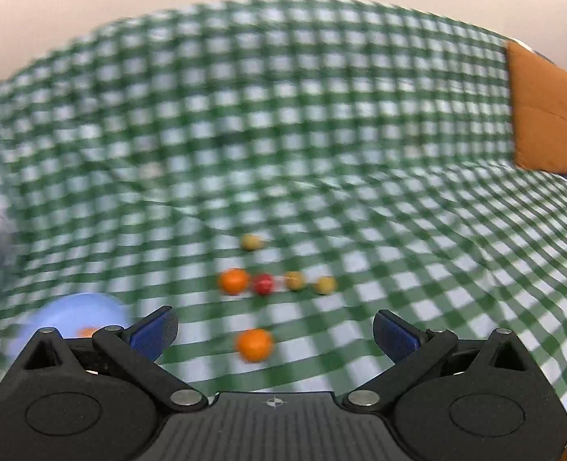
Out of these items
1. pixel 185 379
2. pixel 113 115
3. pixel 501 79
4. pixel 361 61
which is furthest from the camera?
pixel 501 79

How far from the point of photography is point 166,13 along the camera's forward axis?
48.1 centimetres

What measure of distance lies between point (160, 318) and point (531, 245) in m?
0.62

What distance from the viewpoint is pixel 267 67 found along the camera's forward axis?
0.56 m

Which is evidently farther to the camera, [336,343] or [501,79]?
[501,79]

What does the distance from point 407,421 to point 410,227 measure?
0.50 m

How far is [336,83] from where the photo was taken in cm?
59.5

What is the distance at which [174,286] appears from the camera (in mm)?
417

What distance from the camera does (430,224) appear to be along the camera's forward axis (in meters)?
0.51

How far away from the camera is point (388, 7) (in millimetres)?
558

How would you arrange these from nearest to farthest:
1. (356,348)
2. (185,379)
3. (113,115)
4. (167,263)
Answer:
(185,379) < (356,348) < (167,263) < (113,115)

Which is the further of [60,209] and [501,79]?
[501,79]

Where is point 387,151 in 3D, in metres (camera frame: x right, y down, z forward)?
(0.243, -0.185, 0.660)

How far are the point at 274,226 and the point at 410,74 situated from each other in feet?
1.64

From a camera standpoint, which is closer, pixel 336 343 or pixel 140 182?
pixel 336 343

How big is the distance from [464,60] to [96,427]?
3.103 feet

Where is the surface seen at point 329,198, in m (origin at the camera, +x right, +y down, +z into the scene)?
(0.089, -0.062, 0.573)

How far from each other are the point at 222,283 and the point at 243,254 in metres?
0.08

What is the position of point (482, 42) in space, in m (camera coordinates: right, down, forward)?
(0.590, -0.559, 0.614)

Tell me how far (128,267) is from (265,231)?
0.796 ft

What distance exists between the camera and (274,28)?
532 mm

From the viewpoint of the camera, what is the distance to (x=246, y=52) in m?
0.54

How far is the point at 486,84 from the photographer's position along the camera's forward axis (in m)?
0.66
